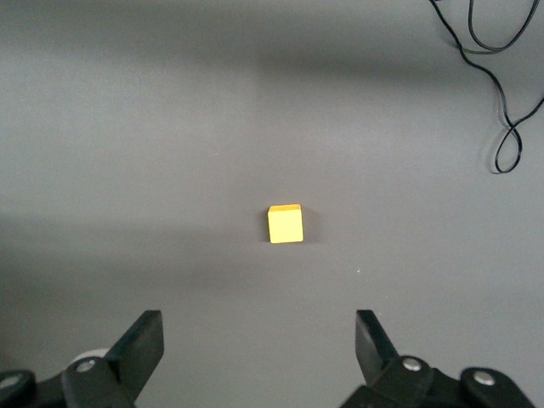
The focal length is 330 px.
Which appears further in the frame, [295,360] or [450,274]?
[295,360]

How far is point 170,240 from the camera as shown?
22.13 inches

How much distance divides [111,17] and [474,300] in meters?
0.75

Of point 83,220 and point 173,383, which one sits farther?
point 173,383

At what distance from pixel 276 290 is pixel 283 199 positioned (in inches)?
6.27

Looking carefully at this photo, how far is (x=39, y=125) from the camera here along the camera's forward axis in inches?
21.25

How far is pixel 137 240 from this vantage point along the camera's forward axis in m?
0.56

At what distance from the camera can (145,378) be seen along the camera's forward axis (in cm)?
13.0

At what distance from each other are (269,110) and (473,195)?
1.175 feet

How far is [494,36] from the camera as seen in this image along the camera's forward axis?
492mm

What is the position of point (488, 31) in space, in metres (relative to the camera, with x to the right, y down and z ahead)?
(0.323, -0.262, 0.492)

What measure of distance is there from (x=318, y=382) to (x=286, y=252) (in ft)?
0.83

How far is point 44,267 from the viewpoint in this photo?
579 mm

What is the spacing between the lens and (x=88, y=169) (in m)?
0.55

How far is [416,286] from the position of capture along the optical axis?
1.831 feet

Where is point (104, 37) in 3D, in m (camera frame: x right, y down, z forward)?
(-0.268, -0.264, 0.514)

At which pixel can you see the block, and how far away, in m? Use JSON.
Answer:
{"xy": [285, 224], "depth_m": 0.495}

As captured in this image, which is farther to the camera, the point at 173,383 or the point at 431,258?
the point at 173,383
